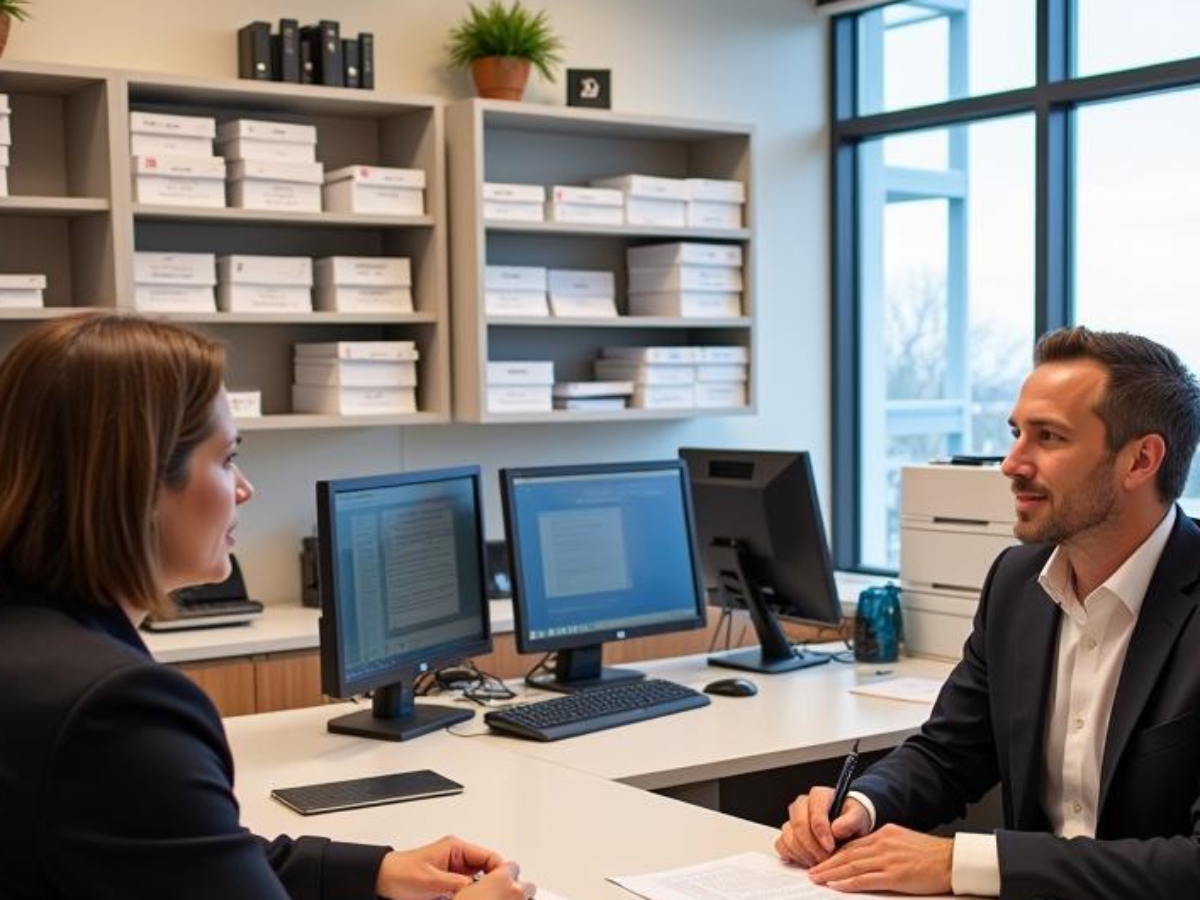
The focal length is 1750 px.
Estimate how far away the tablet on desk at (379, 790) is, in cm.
248.8
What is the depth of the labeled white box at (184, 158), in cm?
421.9
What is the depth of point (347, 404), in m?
4.586
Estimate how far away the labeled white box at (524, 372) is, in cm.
482.8
